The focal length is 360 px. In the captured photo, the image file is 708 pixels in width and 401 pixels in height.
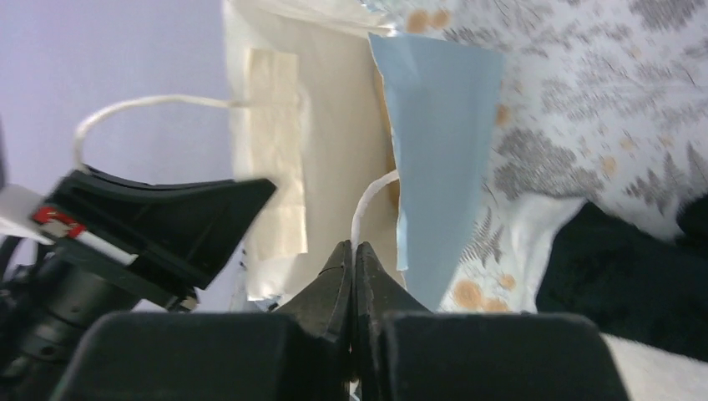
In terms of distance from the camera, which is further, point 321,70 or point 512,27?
point 512,27

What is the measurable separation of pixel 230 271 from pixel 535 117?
69.9cm

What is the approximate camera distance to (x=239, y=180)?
0.258 meters

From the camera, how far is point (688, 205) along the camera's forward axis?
34.5 cm

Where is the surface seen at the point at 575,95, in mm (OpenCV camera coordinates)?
(251, -125, 411)

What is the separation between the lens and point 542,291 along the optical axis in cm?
33.7

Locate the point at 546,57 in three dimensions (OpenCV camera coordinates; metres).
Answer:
(0.229, -0.178, 0.433)

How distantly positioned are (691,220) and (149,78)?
2.349 feet

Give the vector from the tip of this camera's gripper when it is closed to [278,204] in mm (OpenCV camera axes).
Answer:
(-59, -19, 124)

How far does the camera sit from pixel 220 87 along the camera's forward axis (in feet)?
2.191

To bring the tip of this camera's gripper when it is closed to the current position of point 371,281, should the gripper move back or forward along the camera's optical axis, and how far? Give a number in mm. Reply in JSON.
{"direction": "back", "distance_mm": 51}

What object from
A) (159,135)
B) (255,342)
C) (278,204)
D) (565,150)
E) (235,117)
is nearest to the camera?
(255,342)

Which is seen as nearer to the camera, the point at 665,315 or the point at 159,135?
the point at 665,315

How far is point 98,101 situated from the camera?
1.790ft

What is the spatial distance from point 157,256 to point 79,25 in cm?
48.2

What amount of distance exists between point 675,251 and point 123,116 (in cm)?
71.9

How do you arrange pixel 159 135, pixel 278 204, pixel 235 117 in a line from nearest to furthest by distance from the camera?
pixel 235 117
pixel 278 204
pixel 159 135

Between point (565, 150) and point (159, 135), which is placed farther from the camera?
point (159, 135)

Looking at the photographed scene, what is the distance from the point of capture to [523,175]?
44.4 cm

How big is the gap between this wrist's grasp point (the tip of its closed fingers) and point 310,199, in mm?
139

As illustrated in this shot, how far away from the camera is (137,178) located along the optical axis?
2.040 feet

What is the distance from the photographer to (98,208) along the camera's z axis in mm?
199

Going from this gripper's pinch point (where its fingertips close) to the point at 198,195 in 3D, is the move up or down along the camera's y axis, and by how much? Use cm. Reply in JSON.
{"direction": "up", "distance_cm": 2.5}

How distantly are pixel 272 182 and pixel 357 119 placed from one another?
0.086 meters

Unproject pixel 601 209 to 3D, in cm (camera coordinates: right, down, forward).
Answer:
(26.6, 0.5, 38.9)

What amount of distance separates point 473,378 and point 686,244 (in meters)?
0.396

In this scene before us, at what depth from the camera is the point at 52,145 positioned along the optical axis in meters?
0.524
